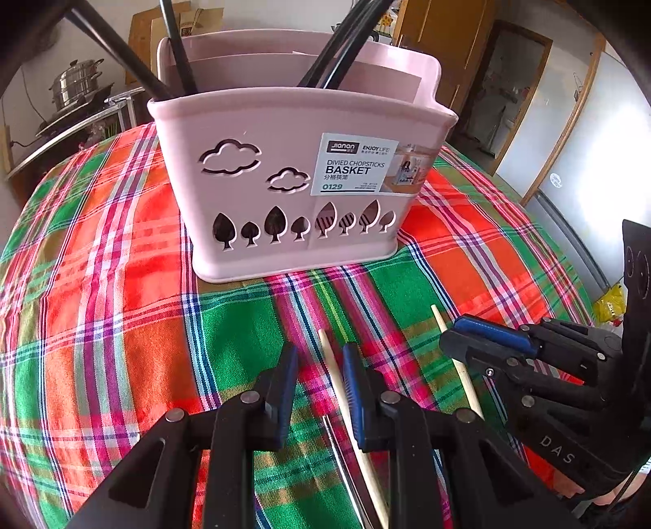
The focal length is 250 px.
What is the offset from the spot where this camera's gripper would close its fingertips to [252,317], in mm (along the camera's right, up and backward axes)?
(-38, 17, -2)

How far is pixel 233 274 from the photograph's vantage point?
14.4cm

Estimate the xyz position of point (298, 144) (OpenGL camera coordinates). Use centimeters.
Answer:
(-1.0, 5.8, -9.1)

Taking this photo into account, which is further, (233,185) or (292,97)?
(233,185)

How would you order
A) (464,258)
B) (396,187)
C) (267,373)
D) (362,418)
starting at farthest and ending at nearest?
(464,258) → (396,187) → (267,373) → (362,418)

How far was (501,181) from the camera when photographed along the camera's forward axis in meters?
2.053

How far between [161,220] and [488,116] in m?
3.968

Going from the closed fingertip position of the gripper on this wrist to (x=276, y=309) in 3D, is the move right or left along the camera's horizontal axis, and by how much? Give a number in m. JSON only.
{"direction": "left", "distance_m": 0.026}

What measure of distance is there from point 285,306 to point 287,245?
0.117ft

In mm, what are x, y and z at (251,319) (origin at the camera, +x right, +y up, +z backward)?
(-39, -19, -132)

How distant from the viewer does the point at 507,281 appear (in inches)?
7.22

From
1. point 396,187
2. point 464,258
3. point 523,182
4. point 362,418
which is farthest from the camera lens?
point 523,182

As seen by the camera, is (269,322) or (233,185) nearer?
(233,185)

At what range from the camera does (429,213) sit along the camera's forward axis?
0.209 metres

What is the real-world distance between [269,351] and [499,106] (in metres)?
4.177

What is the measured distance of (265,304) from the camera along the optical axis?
5.47 inches

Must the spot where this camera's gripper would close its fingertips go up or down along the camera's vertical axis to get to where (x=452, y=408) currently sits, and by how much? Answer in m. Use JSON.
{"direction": "down", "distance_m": 0.037}

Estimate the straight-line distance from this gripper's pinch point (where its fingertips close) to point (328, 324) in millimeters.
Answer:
15

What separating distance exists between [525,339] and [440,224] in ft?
0.423

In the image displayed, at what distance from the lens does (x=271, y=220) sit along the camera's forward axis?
126mm

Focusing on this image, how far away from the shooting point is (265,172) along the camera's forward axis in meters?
0.099

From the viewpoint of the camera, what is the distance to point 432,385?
12.6cm

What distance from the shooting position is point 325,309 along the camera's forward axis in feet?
0.469

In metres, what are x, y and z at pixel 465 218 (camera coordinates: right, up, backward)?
(0.149, 0.068, -0.223)

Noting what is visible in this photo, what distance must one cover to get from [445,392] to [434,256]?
105 millimetres

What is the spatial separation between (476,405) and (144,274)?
0.739 feet

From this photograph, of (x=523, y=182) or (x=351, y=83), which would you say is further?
(x=523, y=182)
